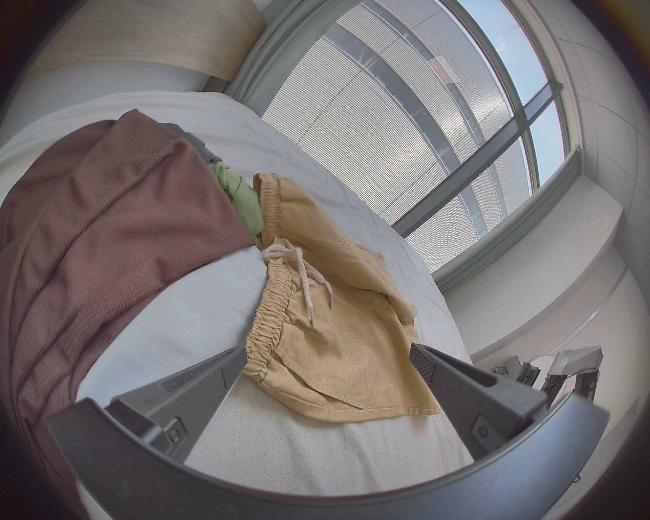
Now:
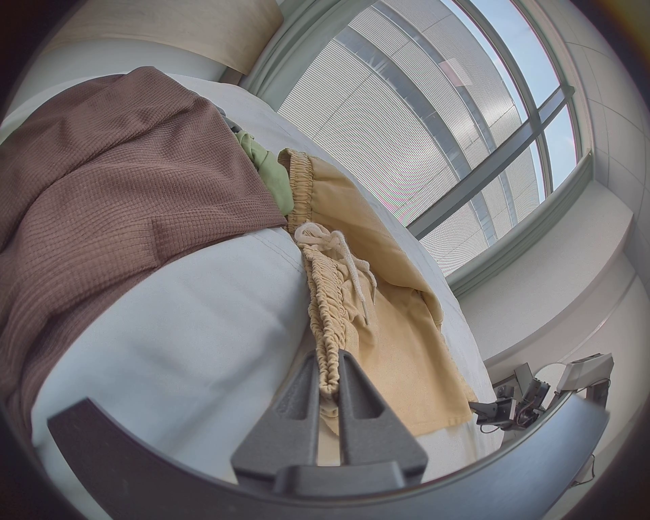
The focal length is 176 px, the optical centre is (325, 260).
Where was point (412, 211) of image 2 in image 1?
[401, 206]
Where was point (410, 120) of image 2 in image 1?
[398, 117]
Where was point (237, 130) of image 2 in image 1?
[214, 161]
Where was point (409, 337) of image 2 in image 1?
[370, 332]
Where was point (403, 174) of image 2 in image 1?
[391, 170]
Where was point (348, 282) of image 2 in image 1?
[299, 293]
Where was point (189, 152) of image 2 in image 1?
[175, 196]
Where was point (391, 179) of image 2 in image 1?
[380, 176]
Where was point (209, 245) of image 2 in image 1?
[195, 270]
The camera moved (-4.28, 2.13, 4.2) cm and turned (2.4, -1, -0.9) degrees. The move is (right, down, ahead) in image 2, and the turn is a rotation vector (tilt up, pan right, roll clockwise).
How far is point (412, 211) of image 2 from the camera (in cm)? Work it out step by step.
In image 1: (401, 206)
Lens distortion: too large to triangulate
Depth: about 132.5 cm
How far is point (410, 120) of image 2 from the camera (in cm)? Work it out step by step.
In image 1: (398, 117)
Lens distortion: too large to triangulate
Depth: about 87.4 cm
